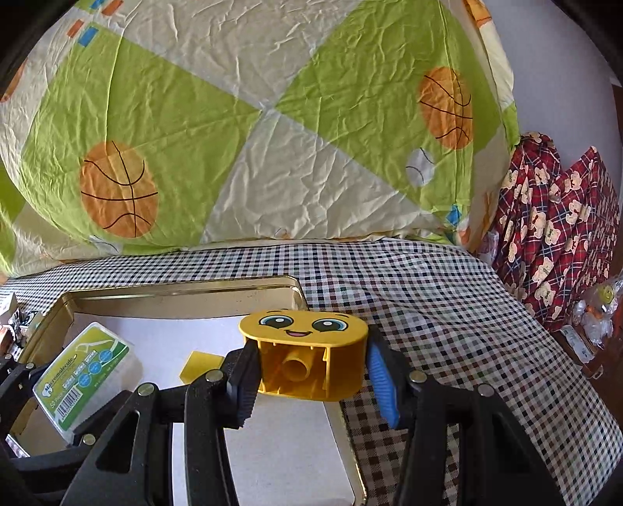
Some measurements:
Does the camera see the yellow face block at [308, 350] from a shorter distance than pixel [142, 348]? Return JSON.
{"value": true}
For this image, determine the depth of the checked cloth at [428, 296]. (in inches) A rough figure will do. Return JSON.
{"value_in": 11}
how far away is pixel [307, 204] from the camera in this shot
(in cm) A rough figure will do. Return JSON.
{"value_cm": 35}
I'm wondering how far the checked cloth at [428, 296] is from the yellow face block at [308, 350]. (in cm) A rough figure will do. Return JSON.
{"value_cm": 24}
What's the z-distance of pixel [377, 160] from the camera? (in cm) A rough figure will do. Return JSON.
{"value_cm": 33}
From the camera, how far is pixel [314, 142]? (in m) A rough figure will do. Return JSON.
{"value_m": 0.30}
